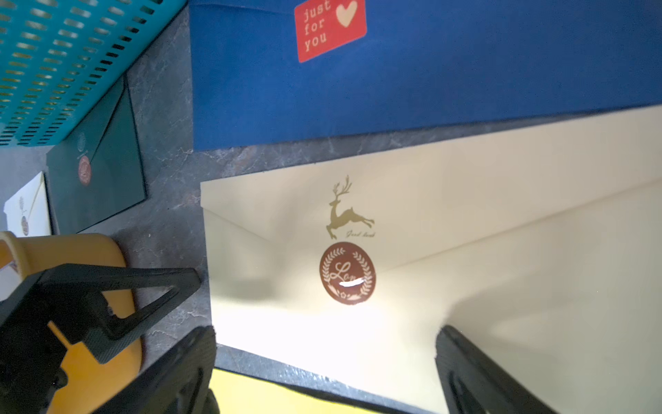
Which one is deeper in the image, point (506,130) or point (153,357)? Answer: point (153,357)
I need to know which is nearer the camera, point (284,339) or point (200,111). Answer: point (284,339)
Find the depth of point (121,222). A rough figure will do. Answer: 0.23 m
